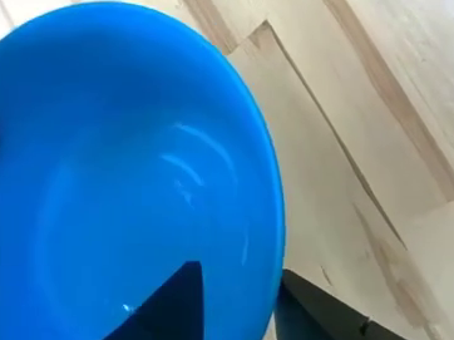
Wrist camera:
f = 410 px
lateral and vertical end effector move to the blue bowl at (124, 187): Left 4.0 cm and up 1.3 cm.
the blue bowl at (124, 187) range from camera: 15.0 cm.
